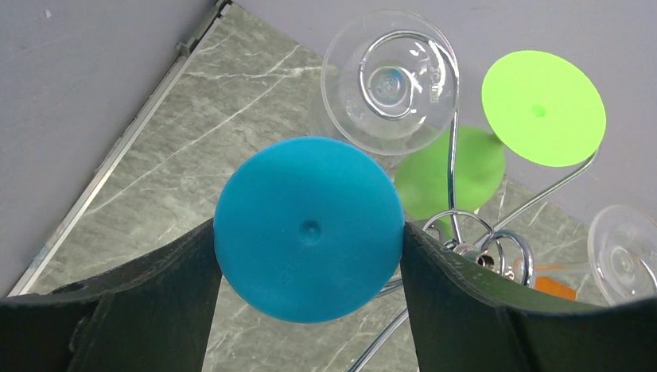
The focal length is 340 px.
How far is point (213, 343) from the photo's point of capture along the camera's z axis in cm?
43.8

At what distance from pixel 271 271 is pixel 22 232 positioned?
405 millimetres

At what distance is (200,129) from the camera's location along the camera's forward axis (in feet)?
1.559

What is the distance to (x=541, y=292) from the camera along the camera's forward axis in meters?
0.076

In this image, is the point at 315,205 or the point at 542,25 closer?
the point at 315,205

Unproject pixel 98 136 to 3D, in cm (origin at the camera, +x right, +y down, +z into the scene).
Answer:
(-28.5, -6.2, 42.2)

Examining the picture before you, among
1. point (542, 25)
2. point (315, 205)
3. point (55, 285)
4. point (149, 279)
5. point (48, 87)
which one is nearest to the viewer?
point (149, 279)

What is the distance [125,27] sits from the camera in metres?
0.360

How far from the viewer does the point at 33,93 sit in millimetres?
290

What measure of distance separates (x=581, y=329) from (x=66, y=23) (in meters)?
0.381

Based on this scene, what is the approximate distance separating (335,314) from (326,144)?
0.218 ft

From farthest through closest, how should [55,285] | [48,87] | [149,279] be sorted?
[55,285], [48,87], [149,279]

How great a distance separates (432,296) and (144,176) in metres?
0.443

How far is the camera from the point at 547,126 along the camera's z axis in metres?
0.195

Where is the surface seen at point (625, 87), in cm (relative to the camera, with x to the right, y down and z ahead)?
(32.1, -10.7, 36.7)

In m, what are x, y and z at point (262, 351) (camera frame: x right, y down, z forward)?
(-0.087, 0.219, 0.451)

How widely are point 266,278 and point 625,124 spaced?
481 mm

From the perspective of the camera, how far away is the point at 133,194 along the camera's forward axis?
1.445ft

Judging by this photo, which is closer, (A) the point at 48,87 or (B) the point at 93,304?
(B) the point at 93,304

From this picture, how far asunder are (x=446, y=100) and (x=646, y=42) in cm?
29.8

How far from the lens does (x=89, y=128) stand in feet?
1.297

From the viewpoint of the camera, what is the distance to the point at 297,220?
132mm

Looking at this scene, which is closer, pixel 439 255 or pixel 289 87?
pixel 439 255
